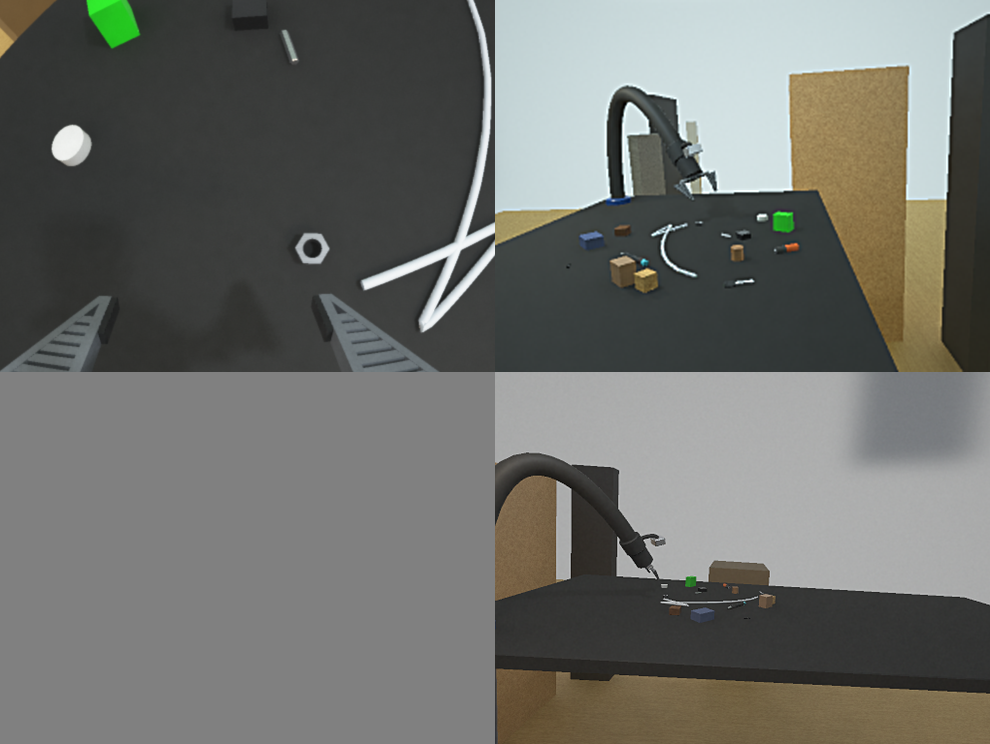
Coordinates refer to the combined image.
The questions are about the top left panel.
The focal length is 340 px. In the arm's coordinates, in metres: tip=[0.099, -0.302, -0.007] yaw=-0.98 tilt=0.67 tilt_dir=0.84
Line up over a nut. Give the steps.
Nut: pixel (315, 239)
Spot straight below the gripper: (241, 303)
Gap right in the image: about 0.042 m
Gap up in the image: about 0.032 m
Image right, in the arm's axes = (cos(yaw), sin(yaw)) = (cos(-0.98), sin(-0.98)) = (0.557, -0.830)
Image up, in the arm's axes = (-sin(yaw), cos(yaw)) = (0.830, 0.557)
Move = gap right * image right + gap up * image up = 0.042 * (0.557, -0.830) + 0.032 * (0.830, 0.557) = (0.050, -0.017) m
New position = tip + move = (0.099, -0.302) + (0.050, -0.017) = (0.149, -0.319) m
Distance to move = sqrt(0.050^2 + (-0.017)^2) = 0.053 m
Lined up before moving (within 0.02 m)? 0.053 >= 0.02, so no
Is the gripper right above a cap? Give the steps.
Cap: pixel (71, 145)
Spot straight below the gripper: (241, 303)
Gap right in the image: about -0.113 m
Gap up in the image: about 0.104 m
Image right, in the arm's axes = (cos(yaw), sin(yaw)) = (cos(-0.98), sin(-0.98)) = (0.557, -0.830)
Image up, in the arm's axes = (-sin(yaw), cos(yaw)) = (0.830, 0.557)
Move = gap right * image right + gap up * image up = -0.113 * (0.557, -0.830) + 0.104 * (0.830, 0.557) = (0.023, 0.152) m
New position = tip + move = (0.099, -0.302) + (0.023, 0.152) = (0.122, -0.150) m
Distance to move = sqrt(0.023^2 + 0.152^2) = 0.154 m
Lined up (within 0.02 m)? 0.154 >= 0.02, so no
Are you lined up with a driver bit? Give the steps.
Driver bit: pixel (290, 47)
Spot straight below the gripper: (241, 303)
Gap right in the image: about 0.042 m
Gap up in the image: about 0.166 m
Image right, in the arm's axes = (cos(yaw), sin(yaw)) = (cos(-0.98), sin(-0.98)) = (0.557, -0.830)
Image up, in the arm's axes = (-sin(yaw), cos(yaw)) = (0.830, 0.557)
Move = gap right * image right + gap up * image up = 0.042 * (0.557, -0.830) + 0.166 * (0.830, 0.557) = (0.161, 0.058) m
New position = tip + move = (0.099, -0.302) + (0.161, 0.058) = (0.260, -0.244) m
Distance to move = sqrt(0.161^2 + 0.058^2) = 0.171 m
Lined up (within 0.02 m)? 0.171 >= 0.02, so no
